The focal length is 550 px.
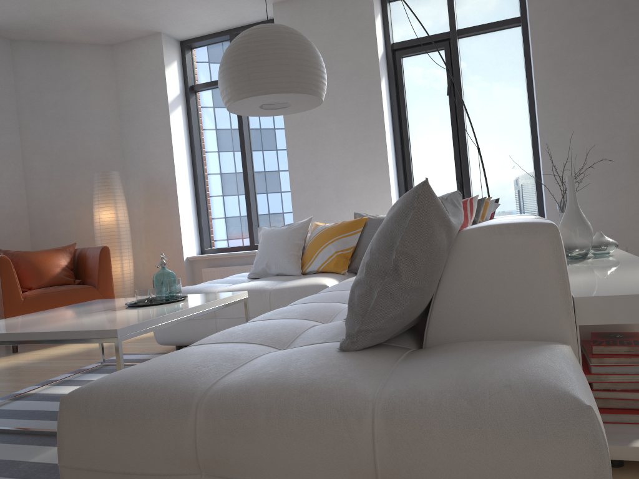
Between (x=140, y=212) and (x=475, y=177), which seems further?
(x=140, y=212)

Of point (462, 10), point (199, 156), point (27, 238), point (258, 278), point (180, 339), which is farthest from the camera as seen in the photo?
point (199, 156)

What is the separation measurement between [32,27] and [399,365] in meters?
5.64

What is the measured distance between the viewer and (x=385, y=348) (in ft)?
4.82

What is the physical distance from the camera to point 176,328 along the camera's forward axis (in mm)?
3787

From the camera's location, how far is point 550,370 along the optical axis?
1113 millimetres

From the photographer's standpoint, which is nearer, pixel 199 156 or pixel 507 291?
pixel 507 291

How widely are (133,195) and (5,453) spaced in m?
4.24

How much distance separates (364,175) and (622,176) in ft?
7.03

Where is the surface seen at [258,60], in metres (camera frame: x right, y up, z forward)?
(-0.31, 0.90, 2.77)

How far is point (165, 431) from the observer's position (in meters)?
1.26

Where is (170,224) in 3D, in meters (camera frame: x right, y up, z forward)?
(-1.60, 0.16, 5.94)

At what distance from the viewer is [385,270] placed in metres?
1.42

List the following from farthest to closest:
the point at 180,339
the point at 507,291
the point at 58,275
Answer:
the point at 58,275 → the point at 180,339 → the point at 507,291

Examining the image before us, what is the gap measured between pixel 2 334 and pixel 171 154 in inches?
149

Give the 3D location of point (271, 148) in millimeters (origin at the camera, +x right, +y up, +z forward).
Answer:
(-517, 991, 5999)

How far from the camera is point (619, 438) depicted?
5.19ft

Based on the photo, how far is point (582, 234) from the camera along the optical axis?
2.55 m

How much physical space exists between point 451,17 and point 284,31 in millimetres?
2887

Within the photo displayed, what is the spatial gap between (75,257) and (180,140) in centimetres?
164

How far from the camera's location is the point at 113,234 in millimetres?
5544

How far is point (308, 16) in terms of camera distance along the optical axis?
208 inches

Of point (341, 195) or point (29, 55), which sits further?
point (29, 55)
